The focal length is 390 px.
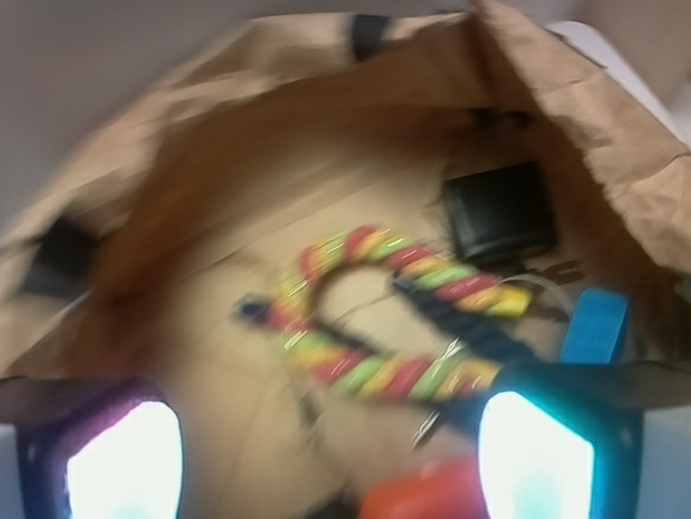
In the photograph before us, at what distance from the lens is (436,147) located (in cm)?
22.6

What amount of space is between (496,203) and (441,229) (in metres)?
0.03

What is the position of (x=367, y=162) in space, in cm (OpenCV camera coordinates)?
(1.3, -5.6, 22.6)

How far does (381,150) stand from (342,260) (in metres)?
0.07

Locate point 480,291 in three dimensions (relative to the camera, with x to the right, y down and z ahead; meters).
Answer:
(0.064, 0.015, 0.191)

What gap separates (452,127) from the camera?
22.6 centimetres

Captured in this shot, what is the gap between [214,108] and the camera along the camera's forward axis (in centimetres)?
18.6

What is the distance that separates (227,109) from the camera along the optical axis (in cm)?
18.9

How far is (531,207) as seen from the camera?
0.20m

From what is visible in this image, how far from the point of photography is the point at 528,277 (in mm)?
195

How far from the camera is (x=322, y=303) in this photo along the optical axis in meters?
0.21

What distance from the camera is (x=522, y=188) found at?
7.91 inches

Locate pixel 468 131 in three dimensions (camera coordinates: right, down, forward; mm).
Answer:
(70, -72, 225)

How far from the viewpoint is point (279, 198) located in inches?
8.86
